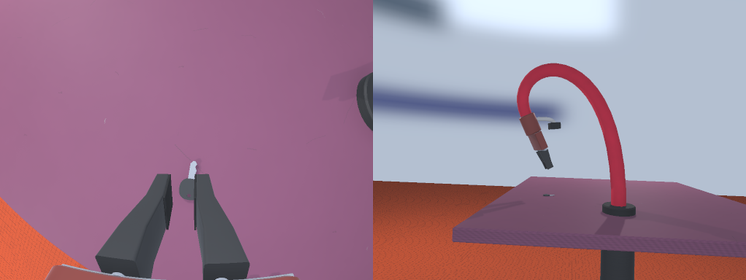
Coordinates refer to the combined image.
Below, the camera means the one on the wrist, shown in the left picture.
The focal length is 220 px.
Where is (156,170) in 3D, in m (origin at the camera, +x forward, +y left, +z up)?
(0.234, 0.032, -0.033)

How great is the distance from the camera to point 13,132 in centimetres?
24.5

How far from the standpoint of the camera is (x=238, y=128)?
0.24m

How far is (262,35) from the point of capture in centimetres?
25.2

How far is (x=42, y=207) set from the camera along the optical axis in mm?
231

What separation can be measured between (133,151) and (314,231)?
23.3cm

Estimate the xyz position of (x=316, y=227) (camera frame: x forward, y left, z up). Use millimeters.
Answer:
(220, -156, -106)

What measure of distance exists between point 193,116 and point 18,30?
33.3cm

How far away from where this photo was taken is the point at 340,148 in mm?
231

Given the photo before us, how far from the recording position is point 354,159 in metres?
0.23

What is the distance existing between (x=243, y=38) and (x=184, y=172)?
17.8cm

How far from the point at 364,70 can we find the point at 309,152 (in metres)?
0.17

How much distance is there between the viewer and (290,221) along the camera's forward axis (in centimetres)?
22.3

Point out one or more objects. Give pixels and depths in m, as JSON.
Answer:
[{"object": "key", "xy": [188, 183], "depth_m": 0.228}]

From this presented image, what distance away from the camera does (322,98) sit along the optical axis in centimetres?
24.0
